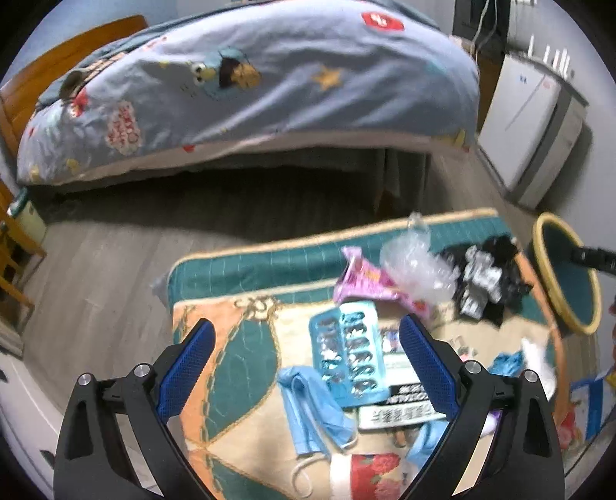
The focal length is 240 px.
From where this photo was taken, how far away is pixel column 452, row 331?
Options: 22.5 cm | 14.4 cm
22.5 cm
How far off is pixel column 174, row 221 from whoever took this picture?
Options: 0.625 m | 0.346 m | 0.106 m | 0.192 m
0.625 m
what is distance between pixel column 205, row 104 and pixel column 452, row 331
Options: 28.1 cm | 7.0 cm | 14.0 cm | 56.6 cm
56.6 cm
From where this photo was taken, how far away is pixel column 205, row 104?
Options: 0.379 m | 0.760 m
0.379 m
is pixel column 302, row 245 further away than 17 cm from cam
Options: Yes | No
Yes
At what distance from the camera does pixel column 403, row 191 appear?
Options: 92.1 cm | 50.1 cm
50.1 cm
